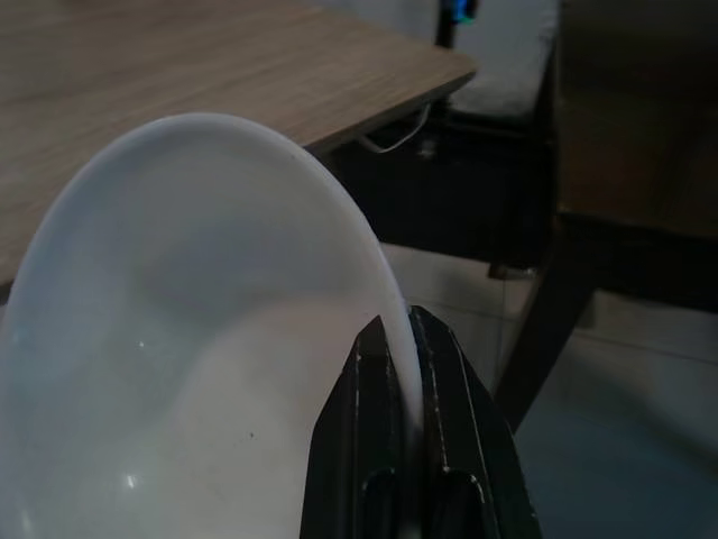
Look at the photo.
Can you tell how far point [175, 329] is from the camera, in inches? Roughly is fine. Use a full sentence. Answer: Measured from the camera, point [175, 329] is 6 inches away.
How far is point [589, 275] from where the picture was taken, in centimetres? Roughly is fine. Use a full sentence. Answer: In this image, the depth of point [589, 275] is roughly 34 centimetres.
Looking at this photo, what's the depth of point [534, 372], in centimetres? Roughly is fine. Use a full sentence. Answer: The range from the camera to point [534, 372] is 43 centimetres.
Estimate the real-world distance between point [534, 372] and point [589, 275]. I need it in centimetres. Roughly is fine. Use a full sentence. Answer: The Euclidean distance from point [534, 372] to point [589, 275] measures 13 centimetres.
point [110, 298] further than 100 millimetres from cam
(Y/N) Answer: Y
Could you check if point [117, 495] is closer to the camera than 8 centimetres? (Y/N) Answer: N
